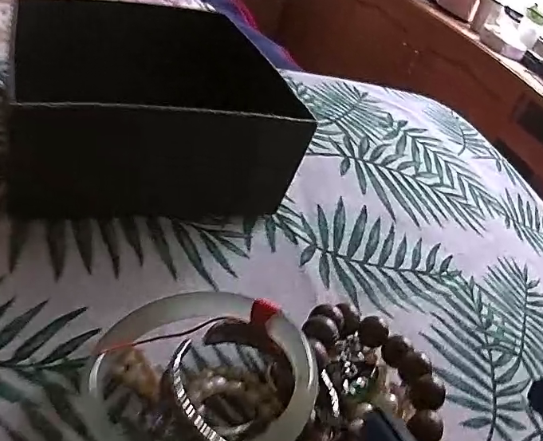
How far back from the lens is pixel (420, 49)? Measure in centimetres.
146.0
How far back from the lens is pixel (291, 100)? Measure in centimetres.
22.2
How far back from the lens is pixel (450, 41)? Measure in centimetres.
137.0
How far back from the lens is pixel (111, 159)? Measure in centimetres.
18.0
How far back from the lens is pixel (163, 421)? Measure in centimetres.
13.0
